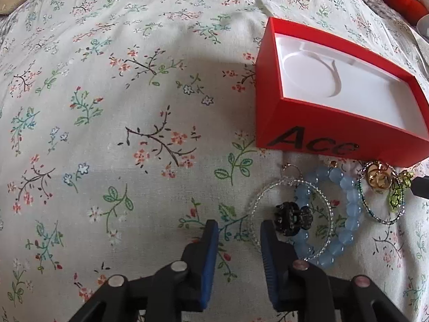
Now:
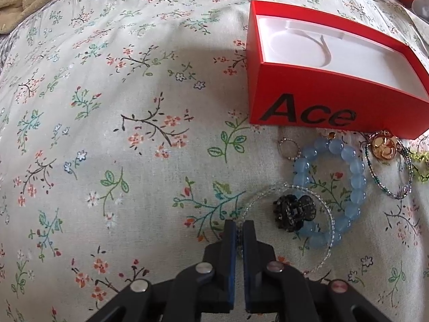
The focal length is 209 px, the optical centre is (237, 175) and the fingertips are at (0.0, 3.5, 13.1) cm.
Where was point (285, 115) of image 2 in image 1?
[293, 143]
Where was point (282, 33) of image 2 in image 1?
[295, 54]
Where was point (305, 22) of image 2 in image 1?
[320, 45]
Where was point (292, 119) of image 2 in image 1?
[297, 146]
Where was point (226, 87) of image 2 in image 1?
[234, 105]
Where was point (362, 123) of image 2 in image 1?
[362, 153]
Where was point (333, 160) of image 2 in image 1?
[332, 188]
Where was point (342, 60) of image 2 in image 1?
[351, 89]
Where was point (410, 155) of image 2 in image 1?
[402, 183]
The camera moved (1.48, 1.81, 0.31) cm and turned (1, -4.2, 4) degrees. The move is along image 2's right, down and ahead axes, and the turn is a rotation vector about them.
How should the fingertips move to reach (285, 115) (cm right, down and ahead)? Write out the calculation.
Match in image 1: (293, 143)
Lens distortion: small
Corrected for the turn = (293, 143) rotated by (-1, 4.2, -4) degrees = (307, 142)
Parallax in y = 142 - 115 = 27 px
Pixels from centre = 142 - 175 = -33 px
Depth = (focal length * move down - pixels from centre * move ahead) / parallax = (209 * 1.81 - (-33) * 0.31) / 27 = (378.29 - (-10.23)) / 27 = 388.52 / 27 = 14.4 cm
Right of the camera ≈ 3.5 cm
Down from the camera ≈ -4.3 cm
From the fingertips = (right, down, depth) - fingertips = (3.5, -4.3, 14.4) - (0.0, 3.5, 13.1) = (3.5, -7.8, 1.3) cm
If I closed now, would that point be between the fingertips? no
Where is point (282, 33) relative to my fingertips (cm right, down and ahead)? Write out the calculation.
Match in image 1: (295, 54)
Lens distortion: large, but it mostly cancels out here
Corrected for the turn = (295, 54) rotated by (-1, 4.2, -4) degrees = (303, 52)
Parallax in x = 303 - 282 = 21 px
Pixels from centre = 303 - 237 = 66 px
Depth = (focal length * move right - pixels from centre * move ahead) / parallax = (209 * 1.48 - 66 * 0.31) / 21 = (309.32 - 20.46) / 21 = 288.86 / 21 = 13.8 cm
Right of the camera ≈ 3.6 cm
Down from the camera ≈ -11.5 cm
From the fingertips = (right, down, depth) - fingertips = (3.6, -11.5, 13.8) - (0.0, 3.5, 13.1) = (3.6, -15.0, 0.7) cm
If I closed now, would that point be between the fingertips? no
